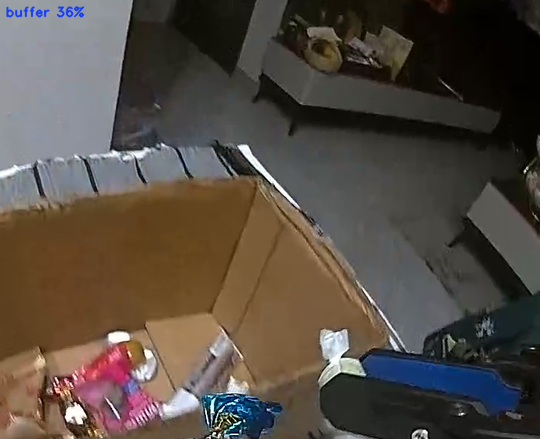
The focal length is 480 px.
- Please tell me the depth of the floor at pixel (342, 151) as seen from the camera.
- 99.0 in.
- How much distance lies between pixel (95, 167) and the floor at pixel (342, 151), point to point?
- 82.1 in.
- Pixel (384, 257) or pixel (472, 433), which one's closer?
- Pixel (472, 433).
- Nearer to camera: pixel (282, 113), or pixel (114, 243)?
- Pixel (114, 243).
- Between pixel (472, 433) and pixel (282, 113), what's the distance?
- 102.2 in.
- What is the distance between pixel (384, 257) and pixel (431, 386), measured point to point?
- 70.4 in.
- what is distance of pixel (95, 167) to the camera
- 21.1 in.
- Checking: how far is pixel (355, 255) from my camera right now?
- 72.3 in.
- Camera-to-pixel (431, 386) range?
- 5.9 in.
